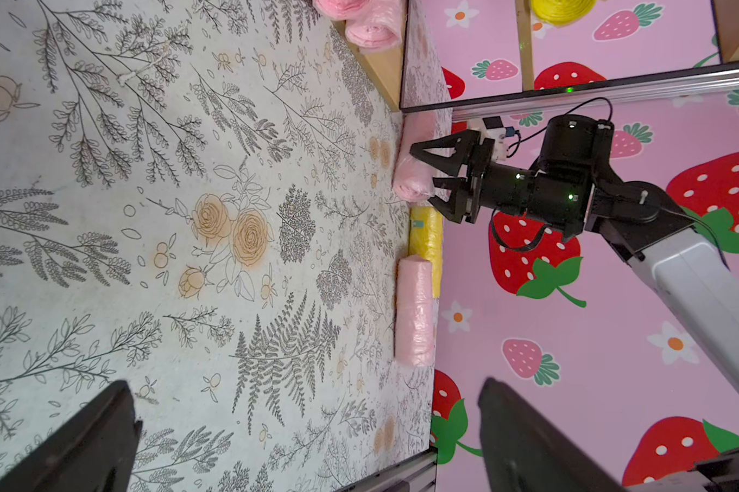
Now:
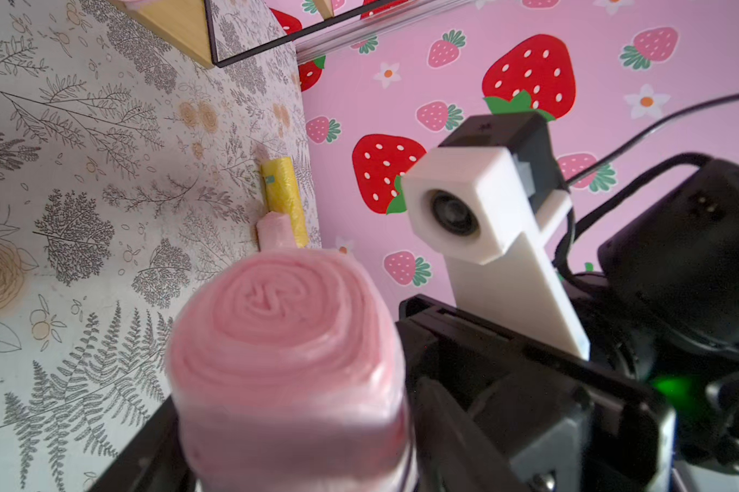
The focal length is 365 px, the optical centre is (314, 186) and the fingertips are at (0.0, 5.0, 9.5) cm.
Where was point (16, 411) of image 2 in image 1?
[242, 349]
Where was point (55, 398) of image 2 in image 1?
[261, 350]
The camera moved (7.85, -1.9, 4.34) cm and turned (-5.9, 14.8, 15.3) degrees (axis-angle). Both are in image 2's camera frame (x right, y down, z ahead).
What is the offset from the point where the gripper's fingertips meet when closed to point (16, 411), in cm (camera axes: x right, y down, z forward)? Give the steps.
Same point in image 1: (242, 349)
Lens distortion: small
Without the rotation = (242, 349) rotated by (5.9, -14.8, -15.3) degrees = (187, 342)
Parallax in x = 187 - 16 = 171 px
Pixels from centre = 187 - 314 = -127 px
Depth = (focal length × move right - pixels from centre × move ahead) / parallax = (365 × 7.85 - (-127) × 4.34) / 171 = (2865.25 - (-551.18)) / 171 = 3416.43 / 171 = 20.0 cm
Right of the camera ≈ -16.4 cm
Down from the camera ≈ 11.5 cm
From the fingertips = (right, down, depth) - fingertips = (-16.4, 11.5, 20.0) - (0.0, 5.0, 9.5) = (-16.4, 6.5, 10.5) cm
Between the fingers? no
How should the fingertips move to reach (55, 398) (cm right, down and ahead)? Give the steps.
Same point in image 1: (261, 350)
Lens distortion: small
Without the rotation = (261, 350) rotated by (5.9, -14.8, -15.3) degrees = (207, 335)
Parallax in x = 207 - 55 = 152 px
Pixels from centre = 207 - 314 = -107 px
Depth = (focal length × move right - pixels from centre × move ahead) / parallax = (365 × 7.85 - (-107) × 4.34) / 152 = (2865.25 - (-464.38)) / 152 = 3329.63 / 152 = 21.9 cm
Right of the camera ≈ -15.6 cm
Down from the camera ≈ 11.9 cm
From the fingertips = (right, down, depth) - fingertips = (-15.6, 11.9, 21.9) - (0.0, 5.0, 9.5) = (-15.6, 6.9, 12.4) cm
Between the fingers? no
